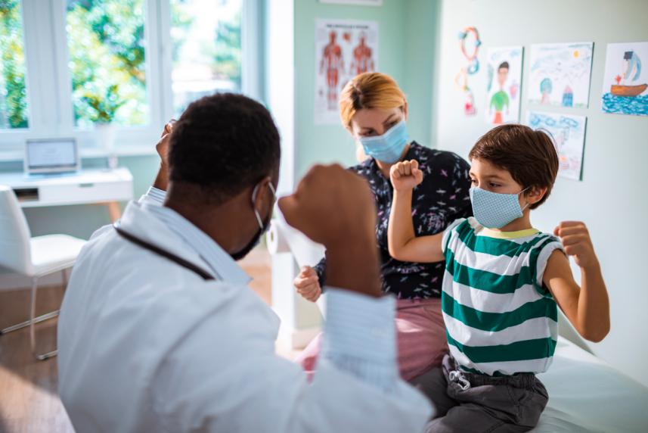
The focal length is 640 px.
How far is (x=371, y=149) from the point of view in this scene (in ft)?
5.76

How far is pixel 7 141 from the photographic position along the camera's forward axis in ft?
12.8

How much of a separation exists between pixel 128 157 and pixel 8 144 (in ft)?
2.30

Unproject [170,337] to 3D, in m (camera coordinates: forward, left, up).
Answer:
(0.74, 0.18, -0.14)

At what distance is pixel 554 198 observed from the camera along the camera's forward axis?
7.22 feet

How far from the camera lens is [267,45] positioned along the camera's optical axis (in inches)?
169

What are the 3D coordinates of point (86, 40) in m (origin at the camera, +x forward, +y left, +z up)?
(3.98, 1.49, 1.10)

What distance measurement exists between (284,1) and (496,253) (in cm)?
210

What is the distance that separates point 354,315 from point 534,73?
1780mm

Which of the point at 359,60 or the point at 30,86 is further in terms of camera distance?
the point at 30,86

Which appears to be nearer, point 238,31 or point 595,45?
point 595,45

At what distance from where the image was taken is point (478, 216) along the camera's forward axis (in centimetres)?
141

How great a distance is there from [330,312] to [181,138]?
33 centimetres

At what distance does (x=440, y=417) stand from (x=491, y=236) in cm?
43

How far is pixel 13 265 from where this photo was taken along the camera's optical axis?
295cm

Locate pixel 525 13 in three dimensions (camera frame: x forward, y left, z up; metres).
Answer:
(2.30, -0.73, 0.74)

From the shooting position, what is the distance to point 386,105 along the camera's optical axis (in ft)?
5.68

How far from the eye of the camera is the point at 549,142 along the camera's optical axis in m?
1.39

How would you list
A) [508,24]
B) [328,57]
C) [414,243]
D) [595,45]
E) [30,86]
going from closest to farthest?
1. [414,243]
2. [595,45]
3. [508,24]
4. [328,57]
5. [30,86]

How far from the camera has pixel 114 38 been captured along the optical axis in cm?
405

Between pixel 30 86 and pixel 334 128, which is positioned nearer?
pixel 334 128

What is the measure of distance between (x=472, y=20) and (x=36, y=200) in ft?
7.85

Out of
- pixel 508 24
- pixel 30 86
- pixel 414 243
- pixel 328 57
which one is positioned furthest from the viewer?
pixel 30 86
